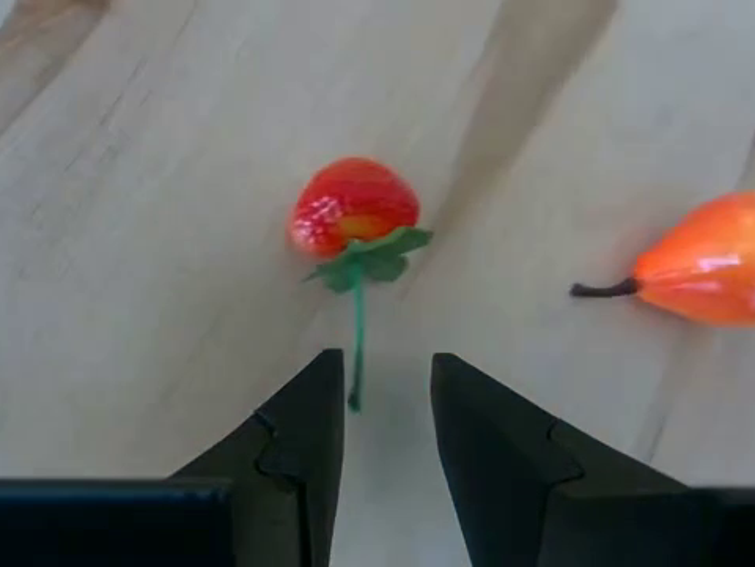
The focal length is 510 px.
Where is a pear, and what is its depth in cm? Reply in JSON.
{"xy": [725, 259], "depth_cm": 12.2}
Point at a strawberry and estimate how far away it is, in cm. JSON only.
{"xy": [354, 205], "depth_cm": 11.3}
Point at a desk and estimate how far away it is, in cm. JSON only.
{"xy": [68, 284], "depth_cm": 11.1}
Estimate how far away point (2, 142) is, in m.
0.11
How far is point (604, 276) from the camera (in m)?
0.14
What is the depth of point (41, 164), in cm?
11.1
